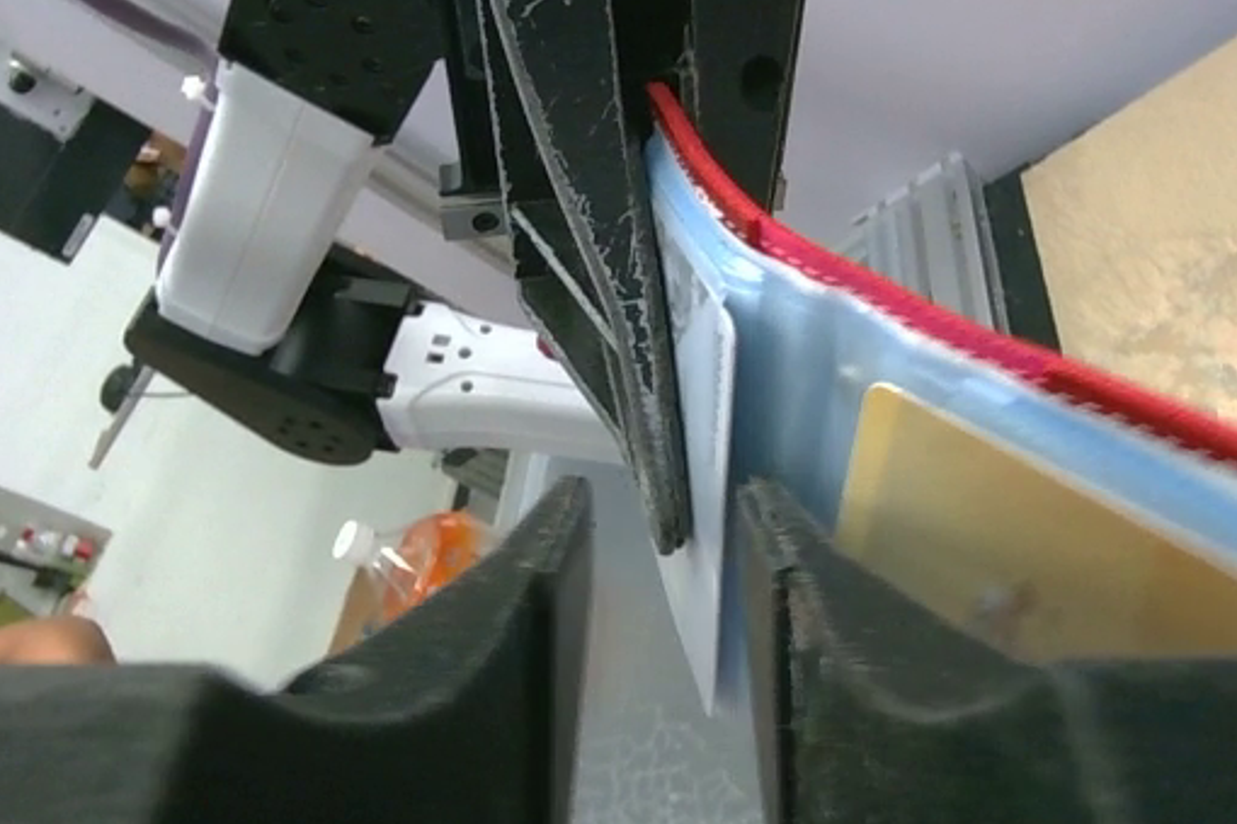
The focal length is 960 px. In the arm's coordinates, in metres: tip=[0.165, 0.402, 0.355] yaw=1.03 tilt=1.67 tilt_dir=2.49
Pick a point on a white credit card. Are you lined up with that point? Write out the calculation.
White credit card: pixel (699, 323)
Spot straight below the gripper: (700, 508)
Offset right in the image ≈ 0.021 m
Offset up in the image ≈ 0.012 m
Image right, in the arm's axes = (cos(yaw), sin(yaw)) = (cos(1.03), sin(1.03)) = (0.515, 0.857)
Image up, in the arm's axes = (-sin(yaw), cos(yaw)) = (-0.857, 0.515)
Move = offset right × image right + offset up × image up = 0.021 × (0.515, 0.857) + 0.012 × (-0.857, 0.515) = (0.001, 0.024) m
Target = tip + move = (0.165, 0.402) + (0.001, 0.024) = (0.166, 0.426) m
Distance to move = √(0.001² + 0.024²) = 0.024 m
Lined up (within 0.02 m)? 0.024 ≥ 0.02, so no
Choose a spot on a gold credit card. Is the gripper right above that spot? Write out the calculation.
Gold credit card: pixel (985, 536)
Spot straight below the gripper: (700, 508)
Offset right in the image ≈ 0.044 m
Offset up in the image ≈ -0.028 m
Image right, in the arm's axes = (cos(yaw), sin(yaw)) = (cos(1.03), sin(1.03)) = (0.515, 0.857)
Image up, in the arm's axes = (-sin(yaw), cos(yaw)) = (-0.857, 0.515)
Move = offset right × image right + offset up × image up = 0.044 × (0.515, 0.857) + (-0.028) × (-0.857, 0.515) = (0.047, 0.023) m
Target = tip + move = (0.165, 0.402) + (0.047, 0.023) = (0.212, 0.425) m
Distance to move = √(0.047² + 0.023²) = 0.052 m
Lined up (within 0.02 m)? 0.052 ≥ 0.02, so no
